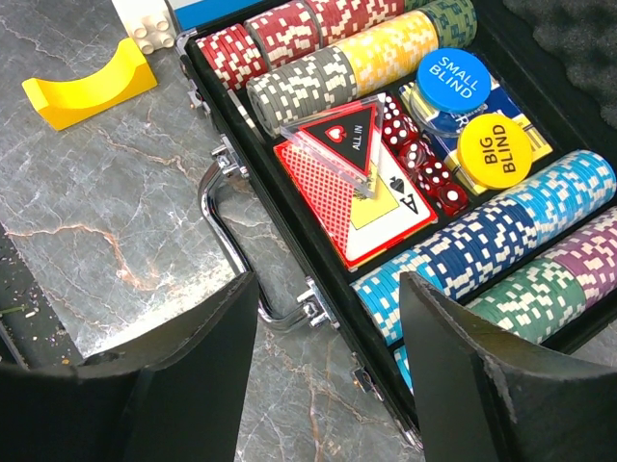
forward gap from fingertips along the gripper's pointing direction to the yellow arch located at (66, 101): 15.9 centimeters
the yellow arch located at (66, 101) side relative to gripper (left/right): left
